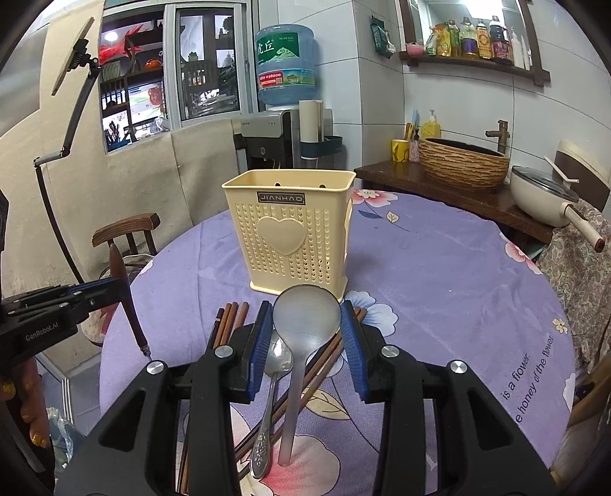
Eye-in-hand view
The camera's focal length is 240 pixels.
Prompt: please estimate depth for the steel ladle spoon located at <306, 317>
Report lengths in cm. Round it. Say it as you would aloud.
Response: twelve centimetres

Prompt: Of the spot at <248, 375> and the cream holder located at <296, 237>, which one is farther from the camera?
Response: the cream holder located at <296, 237>

Prompt: Compare the depth of the spot at <475, 340> and the spot at <426, 196>. Which is farther?
Response: the spot at <426, 196>

Prompt: which one is more distant the spot at <323, 213> or the spot at <354, 245>
Response: the spot at <354, 245>

Prompt: Checking: how far is the cream holder located at <296, 237> from the spot at <354, 245> (cm)? Round it. Say it as you would aloud.
Response: eighteen centimetres

